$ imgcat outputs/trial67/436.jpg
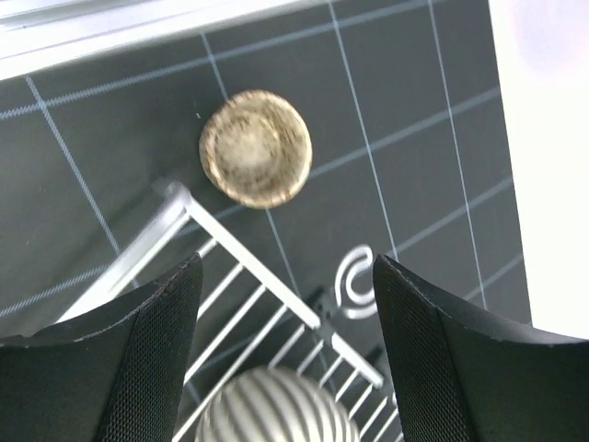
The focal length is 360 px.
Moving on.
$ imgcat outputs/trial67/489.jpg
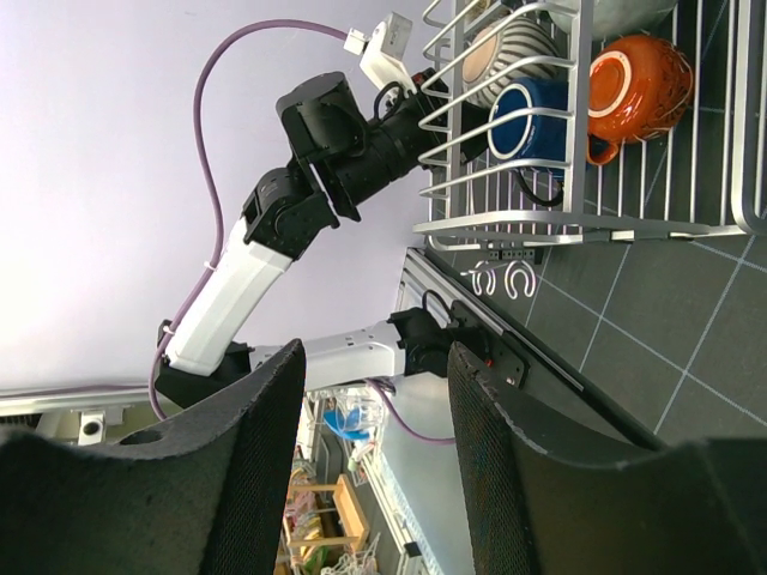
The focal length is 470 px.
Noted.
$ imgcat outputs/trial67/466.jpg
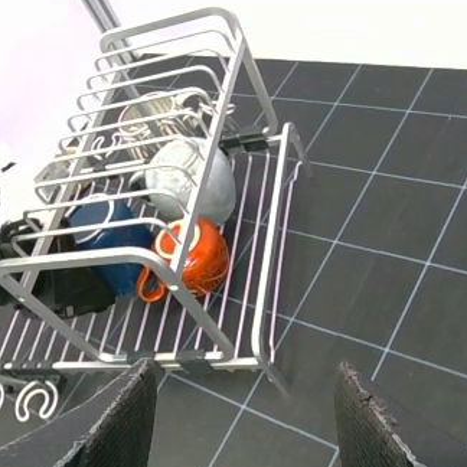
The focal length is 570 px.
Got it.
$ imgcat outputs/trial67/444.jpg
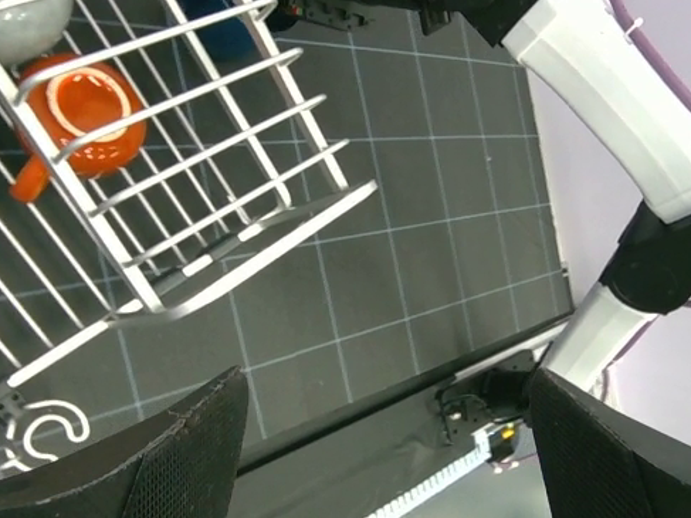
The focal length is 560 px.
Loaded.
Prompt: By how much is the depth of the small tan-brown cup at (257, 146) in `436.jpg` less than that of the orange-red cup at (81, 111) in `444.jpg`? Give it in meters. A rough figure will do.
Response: 0.10 m

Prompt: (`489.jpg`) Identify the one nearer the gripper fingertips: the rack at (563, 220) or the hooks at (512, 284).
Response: the rack

